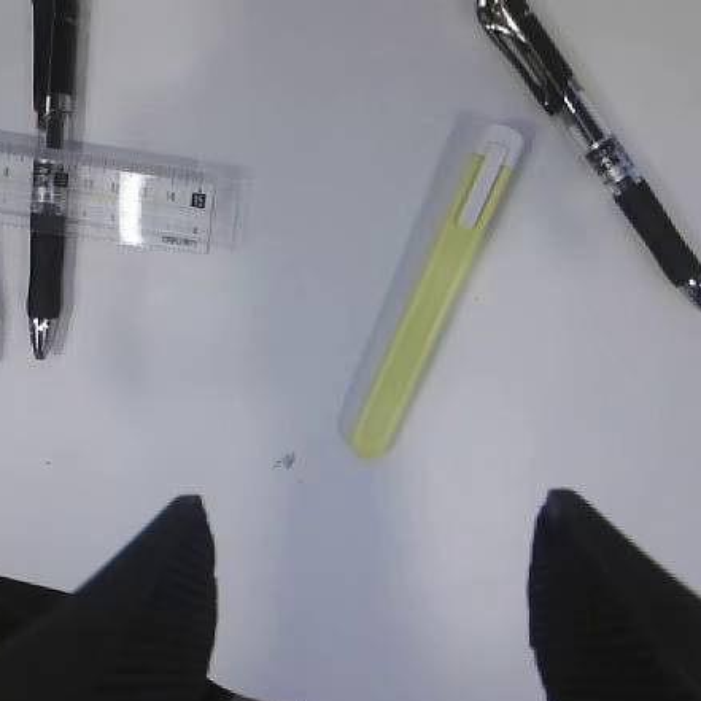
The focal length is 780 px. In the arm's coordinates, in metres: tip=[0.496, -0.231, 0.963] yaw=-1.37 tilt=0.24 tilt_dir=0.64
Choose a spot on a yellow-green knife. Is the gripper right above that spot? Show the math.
Yellow-green knife: at (436, 302)
Where the gripper would land: (403, 325)
Error right in the image ≈ 0.012 m
Error up in the image ≈ 0.008 m
Image right, in the arm's axes = (cos(yaw), sin(yaw)) = (cos(-1.37), sin(-1.37)) = (0.199, -0.980)
Image up, in the arm's axes = (-sin(yaw), cos(yaw)) = (0.980, 0.199)
Move = error right × image right + error up × image up = 0.012 × (0.199, -0.980) + 0.008 × (0.980, 0.199) = (0.010, -0.010) m
Goal = tip + move = (0.496, -0.231) + (0.010, -0.010) = (0.506, -0.241) m
Distance to move = √(0.010² + (-0.010)²) = 0.014 m
Lined up (within 0.02 m)? 0.014 < 0.02, so yes
